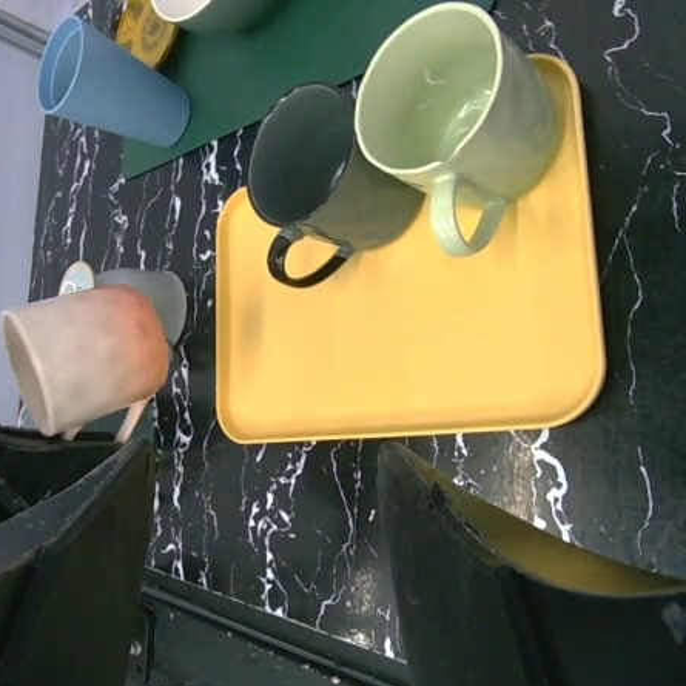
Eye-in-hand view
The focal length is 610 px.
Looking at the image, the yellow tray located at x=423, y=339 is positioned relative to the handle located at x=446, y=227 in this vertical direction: down.
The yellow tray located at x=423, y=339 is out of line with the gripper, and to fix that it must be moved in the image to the left.
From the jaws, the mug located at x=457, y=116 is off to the right as seen in the photo.
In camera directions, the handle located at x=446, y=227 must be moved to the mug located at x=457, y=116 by 0.03 metres right, 0.09 metres up and 0.07 metres forward.
